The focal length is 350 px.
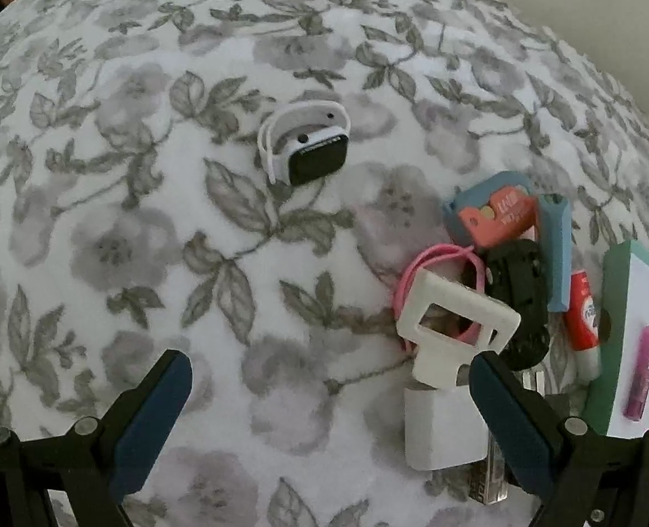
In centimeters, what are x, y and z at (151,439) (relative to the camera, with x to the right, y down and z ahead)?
(-4.8, 4.9, 7.7)

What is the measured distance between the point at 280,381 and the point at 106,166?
17.4 cm

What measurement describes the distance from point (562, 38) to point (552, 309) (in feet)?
1.284

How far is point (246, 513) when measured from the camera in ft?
0.469

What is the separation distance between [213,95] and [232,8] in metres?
0.123

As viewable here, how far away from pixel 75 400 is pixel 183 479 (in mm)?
77

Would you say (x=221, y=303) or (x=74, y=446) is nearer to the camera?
(x=74, y=446)

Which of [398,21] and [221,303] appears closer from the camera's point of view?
[221,303]

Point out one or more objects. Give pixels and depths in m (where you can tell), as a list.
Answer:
- white strap (302, 145): 0.169 m
- floral bedspread (105, 208): 0.180 m
- pink cord (418, 264)
- white charger plug (442, 427): 0.142 m

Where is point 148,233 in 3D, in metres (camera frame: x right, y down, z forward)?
(-0.101, -0.017, 0.179)

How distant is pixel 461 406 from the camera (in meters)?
0.146

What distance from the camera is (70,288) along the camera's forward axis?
0.540 feet

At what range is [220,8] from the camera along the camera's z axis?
0.242 meters

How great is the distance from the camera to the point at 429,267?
190 mm

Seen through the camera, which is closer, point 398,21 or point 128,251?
point 128,251

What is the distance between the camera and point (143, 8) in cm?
23.9

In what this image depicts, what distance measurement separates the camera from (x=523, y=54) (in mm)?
267

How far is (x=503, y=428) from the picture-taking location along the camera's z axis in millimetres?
82
